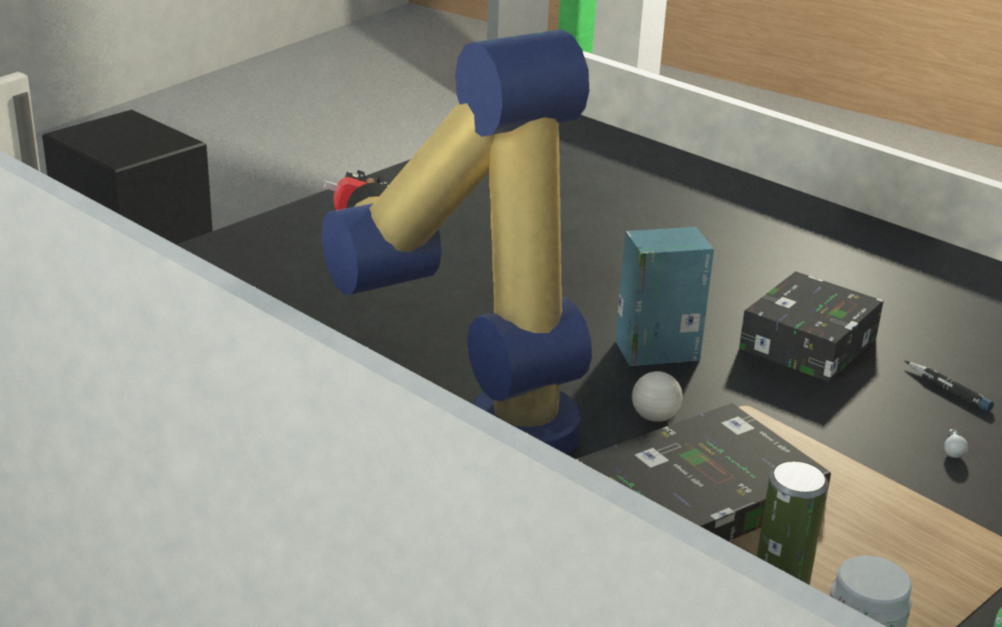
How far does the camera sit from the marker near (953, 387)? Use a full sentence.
From where the picture was taken, the marker near (953, 387) is about 5.4 feet away.
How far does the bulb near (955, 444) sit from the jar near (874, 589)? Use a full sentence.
Taking depth into account, the jar near (874, 589) and the bulb near (955, 444) are 1.4 feet apart.
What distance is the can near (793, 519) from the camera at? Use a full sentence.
In camera coordinates, the can near (793, 519) has a depth of 4.1 feet.
